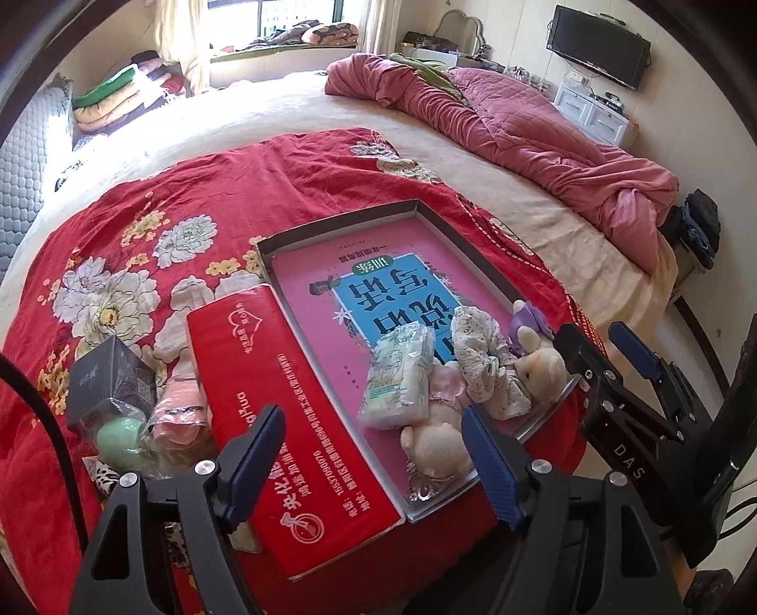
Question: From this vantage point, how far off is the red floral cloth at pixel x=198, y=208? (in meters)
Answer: 0.372 meters

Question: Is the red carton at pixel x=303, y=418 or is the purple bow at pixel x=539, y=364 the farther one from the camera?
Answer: the purple bow

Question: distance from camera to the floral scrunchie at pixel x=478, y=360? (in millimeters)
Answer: 216 millimeters

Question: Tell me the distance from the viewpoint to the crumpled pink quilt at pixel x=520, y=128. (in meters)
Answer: 0.530 meters

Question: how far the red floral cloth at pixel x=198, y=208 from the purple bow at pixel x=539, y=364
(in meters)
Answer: 0.500 meters

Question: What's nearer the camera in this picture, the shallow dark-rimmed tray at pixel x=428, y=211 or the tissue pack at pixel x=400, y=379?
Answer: the tissue pack

